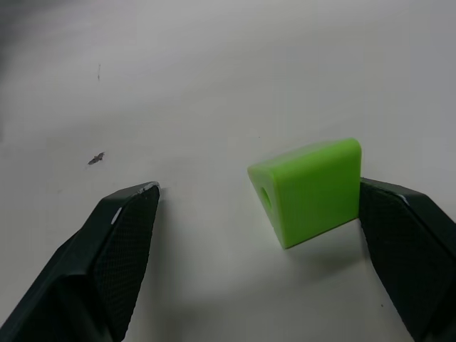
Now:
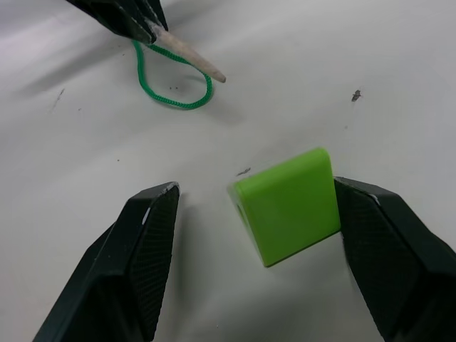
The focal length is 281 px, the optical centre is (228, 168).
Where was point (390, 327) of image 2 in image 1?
on the gripper
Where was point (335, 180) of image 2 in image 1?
on the gripper
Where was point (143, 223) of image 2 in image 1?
on the gripper
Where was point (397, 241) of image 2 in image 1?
on the gripper
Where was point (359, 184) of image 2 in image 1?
on the gripper
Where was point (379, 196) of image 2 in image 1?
on the gripper
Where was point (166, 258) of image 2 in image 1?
on the gripper
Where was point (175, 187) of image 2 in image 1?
on the gripper
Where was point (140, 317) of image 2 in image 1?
on the gripper
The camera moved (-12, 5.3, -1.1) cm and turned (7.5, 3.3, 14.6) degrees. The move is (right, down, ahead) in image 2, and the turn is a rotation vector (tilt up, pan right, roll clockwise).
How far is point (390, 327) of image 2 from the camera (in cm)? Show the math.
Match in image 1: it moves with the camera, so can't triangulate
Estimated depth ≈ 6.7 cm
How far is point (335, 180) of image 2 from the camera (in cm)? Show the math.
Match in image 1: it moves with the camera, so can't triangulate
Estimated depth ≈ 10.0 cm
